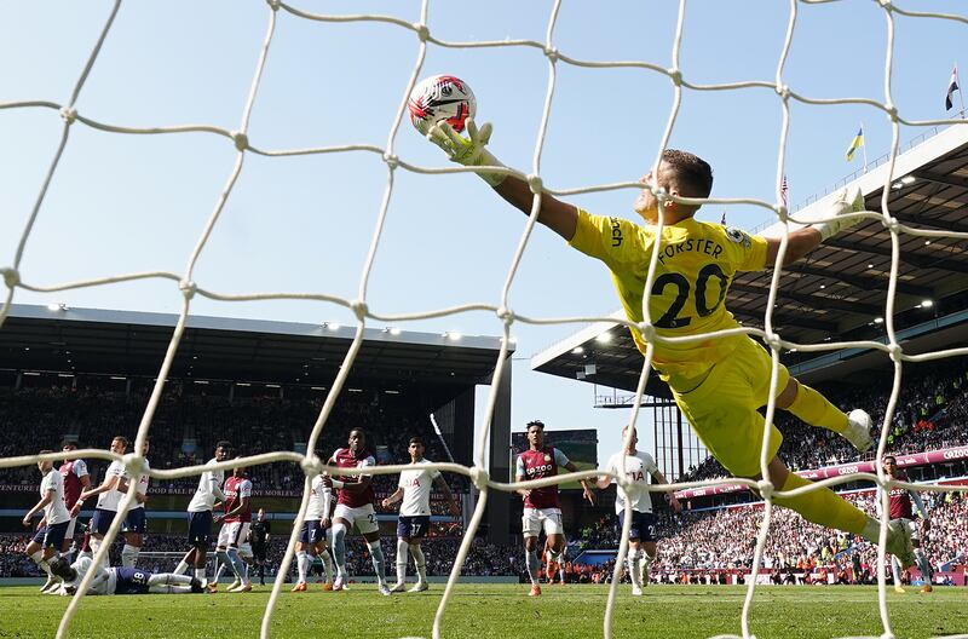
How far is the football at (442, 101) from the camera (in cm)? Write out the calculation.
Opposite edges: (408, 104), (476, 104)
Physical size ≈ 27.3 cm
Size in pixels = 476 − 408 = 68 px
Focal length ≈ 840 px
Distance from the camera = focal length × physical size / size in pixels = 840 × 27.3 / 68 = 337.2 cm
